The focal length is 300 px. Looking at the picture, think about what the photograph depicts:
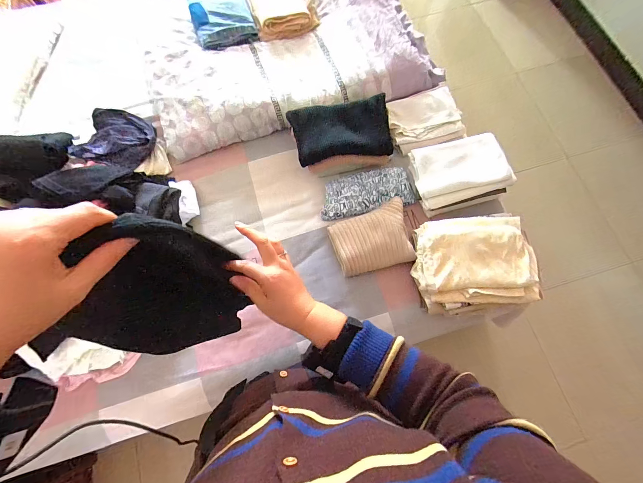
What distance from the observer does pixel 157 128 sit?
1031 millimetres

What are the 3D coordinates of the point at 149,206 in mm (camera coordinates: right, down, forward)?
(-511, -105, 886)

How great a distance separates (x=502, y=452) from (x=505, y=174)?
30.52 inches

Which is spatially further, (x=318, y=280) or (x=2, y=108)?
(x=2, y=108)

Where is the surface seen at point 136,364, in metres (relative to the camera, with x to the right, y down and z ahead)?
(-0.507, 0.338, 0.819)

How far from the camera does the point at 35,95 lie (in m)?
1.075

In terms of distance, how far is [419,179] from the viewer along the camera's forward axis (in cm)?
86.6

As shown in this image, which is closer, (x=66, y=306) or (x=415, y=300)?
(x=66, y=306)

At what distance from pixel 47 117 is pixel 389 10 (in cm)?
125.8

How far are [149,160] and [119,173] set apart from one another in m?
0.122

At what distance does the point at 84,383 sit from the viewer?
838 millimetres

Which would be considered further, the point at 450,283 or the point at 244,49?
the point at 244,49

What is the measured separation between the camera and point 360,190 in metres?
0.928

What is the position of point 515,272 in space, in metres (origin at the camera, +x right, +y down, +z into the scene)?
(0.496, 0.080, 0.763)

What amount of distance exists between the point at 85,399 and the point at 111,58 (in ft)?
3.758

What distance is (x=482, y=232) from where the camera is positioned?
0.823 meters

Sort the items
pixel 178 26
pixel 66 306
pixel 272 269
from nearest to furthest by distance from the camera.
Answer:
1. pixel 66 306
2. pixel 272 269
3. pixel 178 26

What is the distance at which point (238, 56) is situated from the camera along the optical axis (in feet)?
3.283

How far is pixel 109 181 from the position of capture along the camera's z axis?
84.8cm

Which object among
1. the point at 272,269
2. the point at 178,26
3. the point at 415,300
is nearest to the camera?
the point at 272,269

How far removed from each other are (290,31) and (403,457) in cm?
122.9

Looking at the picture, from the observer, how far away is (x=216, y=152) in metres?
1.029

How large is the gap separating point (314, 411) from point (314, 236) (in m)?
0.623
